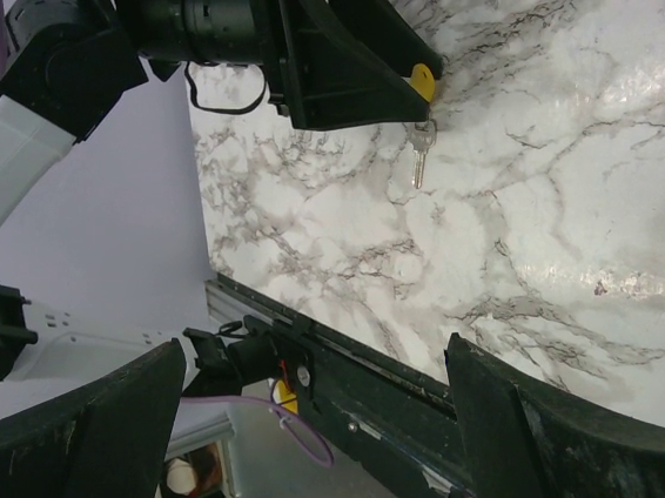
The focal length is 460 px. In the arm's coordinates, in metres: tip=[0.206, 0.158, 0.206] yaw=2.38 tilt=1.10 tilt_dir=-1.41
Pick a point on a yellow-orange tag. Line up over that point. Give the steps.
Yellow-orange tag: at (422, 79)
Spot straight below the gripper: (621, 259)
Offset right in the picture ≈ -0.140 m
Offset up in the picture ≈ 0.104 m
Picture right, in the arm's axes = (cos(yaw), sin(yaw)) = (cos(2.38), sin(2.38)) = (-0.724, 0.690)
Picture up, in the arm's axes = (-sin(yaw), cos(yaw)) = (-0.690, -0.724)
Move = offset right × picture right + offset up × picture up = -0.140 × (-0.724, 0.690) + 0.104 × (-0.690, -0.724) = (0.030, -0.172) m
New position = tip + move = (0.206, 0.158) + (0.030, -0.172) = (0.236, -0.014) m
Distance to move = √(0.030² + (-0.172)²) = 0.175 m
Lined up before the move (within 0.02 m)? 0.175 ≥ 0.02, so no
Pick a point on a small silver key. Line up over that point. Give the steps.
Small silver key: at (422, 135)
Spot straight below the gripper: (621, 259)
Offset right in the picture ≈ -0.155 m
Offset up in the picture ≈ 0.066 m
Picture right, in the arm's axes = (cos(yaw), sin(yaw)) = (cos(2.38), sin(2.38)) = (-0.724, 0.690)
Picture up, in the arm's axes = (-sin(yaw), cos(yaw)) = (-0.690, -0.724)
Move = offset right × picture right + offset up × picture up = -0.155 × (-0.724, 0.690) + 0.066 × (-0.690, -0.724) = (0.067, -0.155) m
New position = tip + move = (0.206, 0.158) + (0.067, -0.155) = (0.273, 0.003) m
Distance to move = √(0.067² + (-0.155)²) = 0.169 m
Lined up before the move (within 0.02 m)? 0.169 ≥ 0.02, so no
